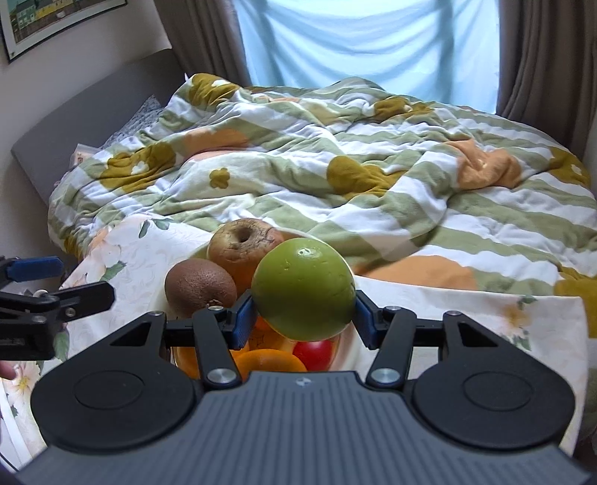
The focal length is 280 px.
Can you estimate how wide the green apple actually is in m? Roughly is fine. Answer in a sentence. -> A gripper closing on the green apple needs an opening of about 0.05 metres.
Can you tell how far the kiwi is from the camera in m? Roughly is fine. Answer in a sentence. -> The kiwi lies at roughly 0.18 metres from the camera.
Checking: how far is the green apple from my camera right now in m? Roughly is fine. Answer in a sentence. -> The estimated depth of the green apple from the camera is 0.11 metres.
